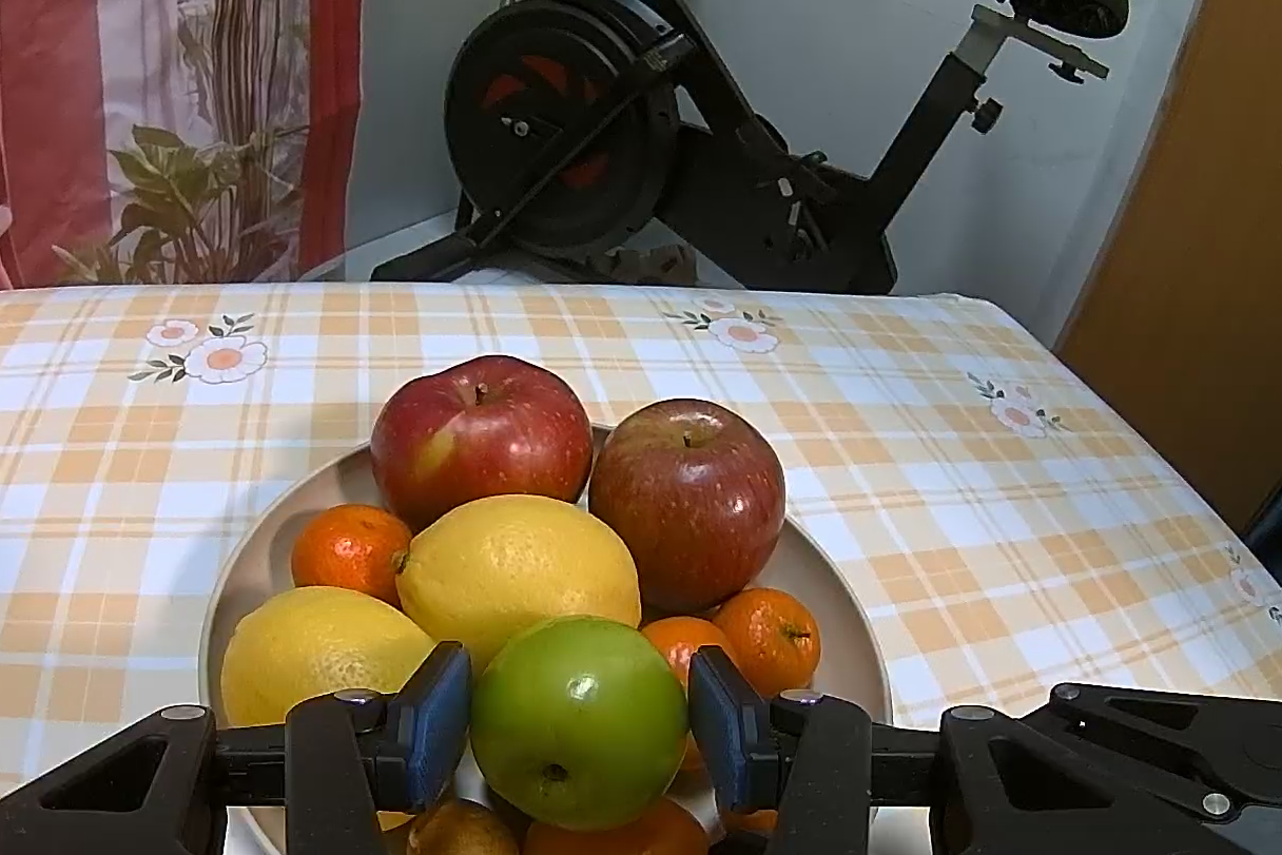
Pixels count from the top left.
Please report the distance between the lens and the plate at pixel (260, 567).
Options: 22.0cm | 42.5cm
22.0cm
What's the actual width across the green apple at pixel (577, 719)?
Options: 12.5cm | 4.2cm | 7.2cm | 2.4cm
4.2cm
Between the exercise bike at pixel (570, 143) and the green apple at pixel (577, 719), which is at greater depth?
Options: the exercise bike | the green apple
the exercise bike
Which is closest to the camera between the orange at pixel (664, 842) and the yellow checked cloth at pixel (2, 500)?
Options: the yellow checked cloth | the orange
the orange
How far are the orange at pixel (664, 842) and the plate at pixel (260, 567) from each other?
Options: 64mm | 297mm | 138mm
138mm
